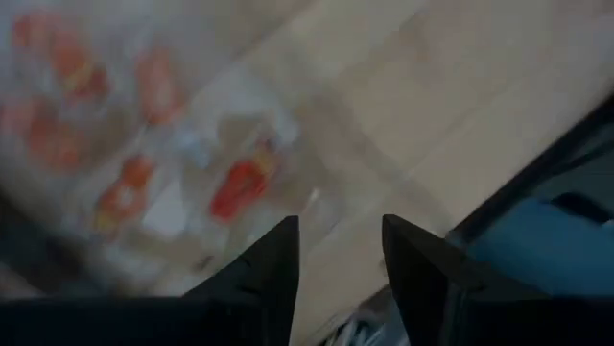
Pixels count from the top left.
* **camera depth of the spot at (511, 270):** 0.261m
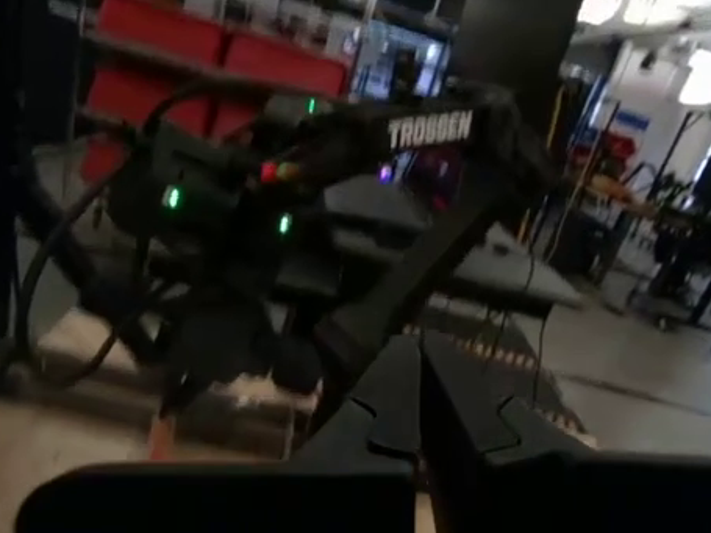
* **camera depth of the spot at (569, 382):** 2.810m
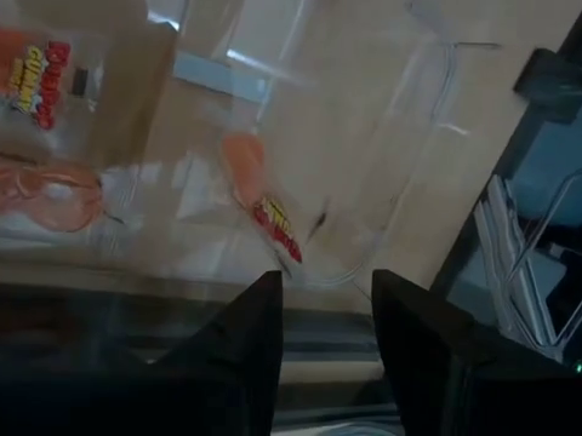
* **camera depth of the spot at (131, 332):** 0.166m
